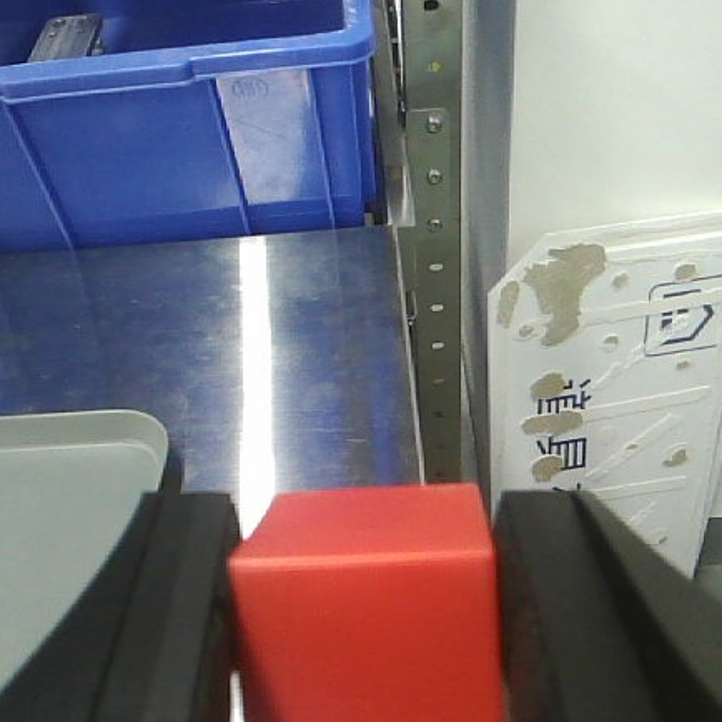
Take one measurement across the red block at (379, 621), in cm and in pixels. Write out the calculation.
Physical size ≈ 3.1 cm
Endpoints: (240, 630), (499, 615)
Apparent size = √((499 − 240)² + (630 − 615)²) = 259 px
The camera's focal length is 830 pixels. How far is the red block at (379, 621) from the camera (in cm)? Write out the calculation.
Depth = focal length × physical size / apparent size = 830 × 3.1 / 259 = 9.9 cm
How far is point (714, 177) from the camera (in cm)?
82.0
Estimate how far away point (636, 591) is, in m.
0.086
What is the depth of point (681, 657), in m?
0.074
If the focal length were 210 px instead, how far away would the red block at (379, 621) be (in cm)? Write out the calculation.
Depth = focal length × physical size / apparent size = 210 × 3.1 / 259 = 2.5 cm
